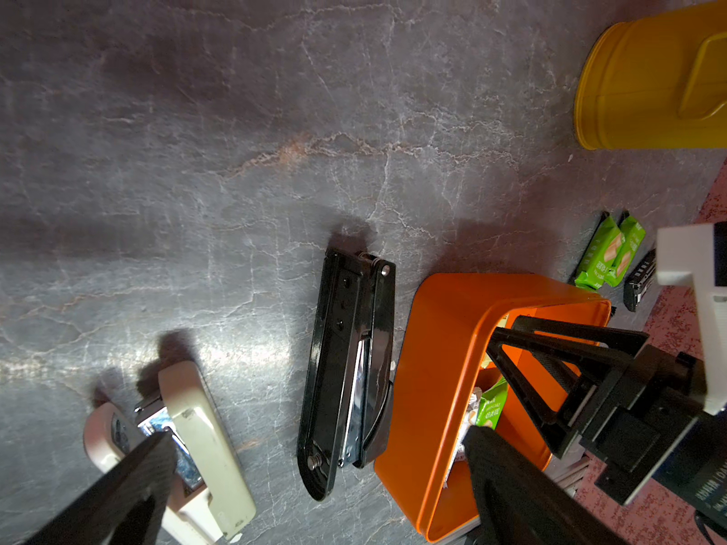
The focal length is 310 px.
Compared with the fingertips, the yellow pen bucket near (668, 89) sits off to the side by 23.6 centimetres right.
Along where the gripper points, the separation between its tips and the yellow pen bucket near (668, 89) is 17.4 centimetres.
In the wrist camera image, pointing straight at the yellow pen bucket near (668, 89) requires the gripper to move up.
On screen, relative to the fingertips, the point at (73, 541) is lower.
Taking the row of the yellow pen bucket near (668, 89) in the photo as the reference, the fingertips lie below it.
